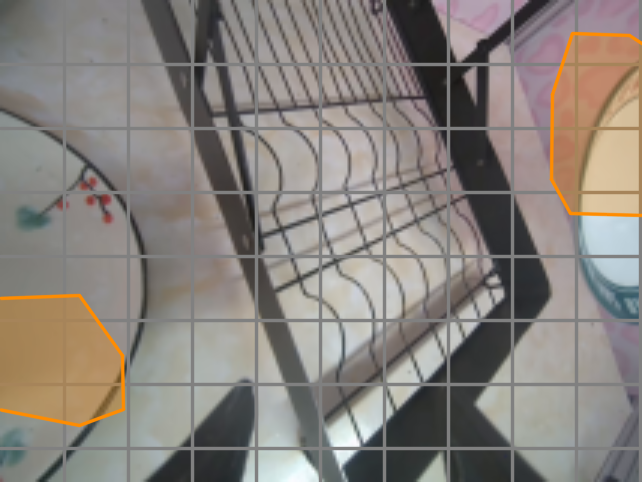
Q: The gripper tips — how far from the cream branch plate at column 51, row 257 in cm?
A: 17.3
